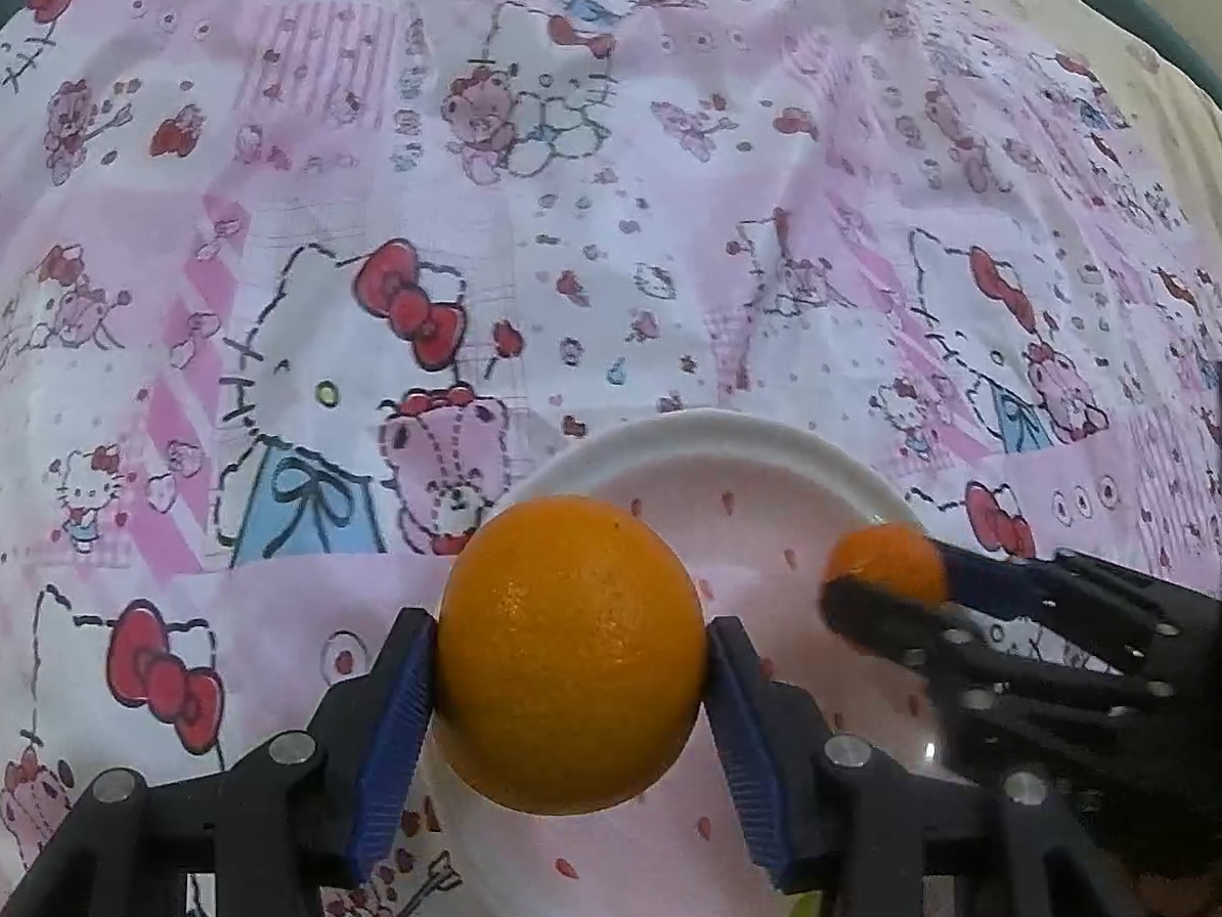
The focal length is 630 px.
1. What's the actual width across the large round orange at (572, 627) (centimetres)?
Approx. 4.6 cm
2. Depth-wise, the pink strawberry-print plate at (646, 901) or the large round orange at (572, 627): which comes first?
The large round orange
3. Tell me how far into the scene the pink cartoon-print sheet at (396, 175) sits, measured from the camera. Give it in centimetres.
Approx. 25.9 cm
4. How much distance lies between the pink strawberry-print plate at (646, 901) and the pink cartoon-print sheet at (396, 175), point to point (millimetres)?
Approx. 304 mm
